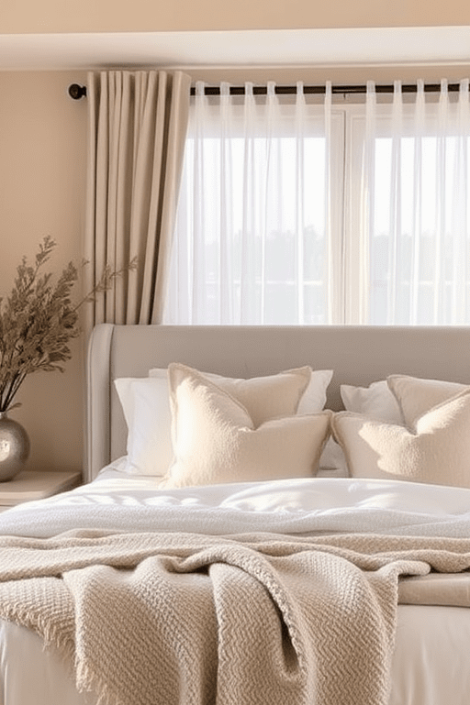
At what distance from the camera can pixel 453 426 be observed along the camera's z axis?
3826mm

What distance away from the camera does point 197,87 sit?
492 centimetres

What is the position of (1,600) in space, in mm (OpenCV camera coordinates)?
(-502, 536, 2603)

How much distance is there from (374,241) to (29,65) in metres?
1.58

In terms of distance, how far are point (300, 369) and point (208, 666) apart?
1988 millimetres

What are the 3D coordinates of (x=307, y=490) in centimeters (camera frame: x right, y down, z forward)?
(21, 40, 345)

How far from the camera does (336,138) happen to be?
4.89 meters

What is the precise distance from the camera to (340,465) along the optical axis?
4.19 meters

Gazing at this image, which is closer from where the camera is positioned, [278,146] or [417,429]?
[417,429]

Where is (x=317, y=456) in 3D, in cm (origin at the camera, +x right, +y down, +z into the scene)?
(27, 35, 398)

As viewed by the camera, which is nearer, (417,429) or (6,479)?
(417,429)

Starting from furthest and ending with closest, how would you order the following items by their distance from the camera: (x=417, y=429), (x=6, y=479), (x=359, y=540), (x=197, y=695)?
1. (x=6, y=479)
2. (x=417, y=429)
3. (x=359, y=540)
4. (x=197, y=695)

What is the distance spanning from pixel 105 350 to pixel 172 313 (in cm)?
35

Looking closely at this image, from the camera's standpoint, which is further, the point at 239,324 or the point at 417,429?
the point at 239,324

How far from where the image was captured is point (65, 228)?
5.09 meters

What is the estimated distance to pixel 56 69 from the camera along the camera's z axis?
5059mm

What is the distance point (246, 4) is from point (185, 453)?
1.61 metres

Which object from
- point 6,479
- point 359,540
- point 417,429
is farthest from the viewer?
point 6,479

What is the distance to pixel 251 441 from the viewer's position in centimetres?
393

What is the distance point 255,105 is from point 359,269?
79cm

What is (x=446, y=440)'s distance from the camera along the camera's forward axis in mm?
3802

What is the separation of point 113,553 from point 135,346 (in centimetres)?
205

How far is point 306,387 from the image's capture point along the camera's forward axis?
4307mm
